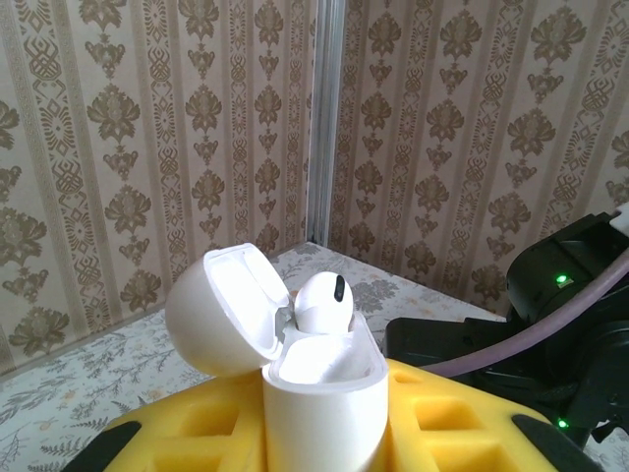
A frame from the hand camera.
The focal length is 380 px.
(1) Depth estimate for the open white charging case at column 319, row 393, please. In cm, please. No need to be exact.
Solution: about 6 centimeters
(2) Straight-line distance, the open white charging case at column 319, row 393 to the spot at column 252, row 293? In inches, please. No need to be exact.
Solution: about 1 inch
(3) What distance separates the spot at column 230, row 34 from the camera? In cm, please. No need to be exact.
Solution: about 60 centimeters
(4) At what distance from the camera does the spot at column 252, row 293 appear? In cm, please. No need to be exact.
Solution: about 7 centimeters
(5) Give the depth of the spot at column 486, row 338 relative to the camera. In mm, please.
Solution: about 226 millimeters
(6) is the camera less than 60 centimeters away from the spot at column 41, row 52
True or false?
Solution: true
